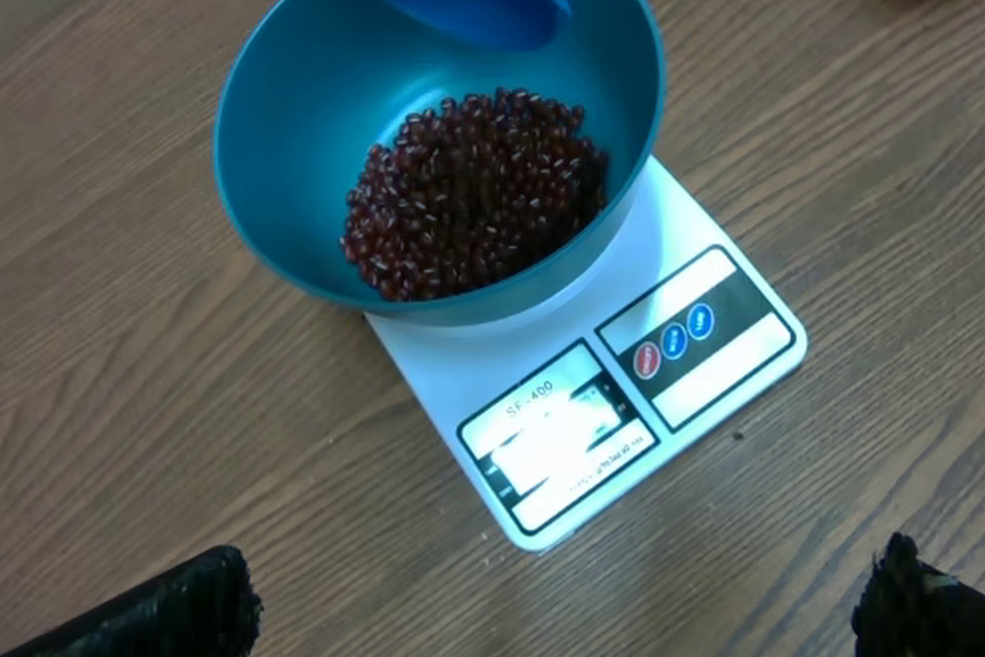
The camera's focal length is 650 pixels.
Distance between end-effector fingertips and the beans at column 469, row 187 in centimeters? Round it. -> 21 cm.
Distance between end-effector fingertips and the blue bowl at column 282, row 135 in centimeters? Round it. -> 24 cm.
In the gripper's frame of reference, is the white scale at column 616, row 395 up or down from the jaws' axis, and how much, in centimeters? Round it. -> Down 6 cm.
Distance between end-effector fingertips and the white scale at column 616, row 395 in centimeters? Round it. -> 18 cm.
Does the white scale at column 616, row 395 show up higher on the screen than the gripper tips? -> Yes.
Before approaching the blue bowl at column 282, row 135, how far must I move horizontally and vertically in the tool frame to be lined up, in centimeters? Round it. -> Left 12 cm, up 4 cm.
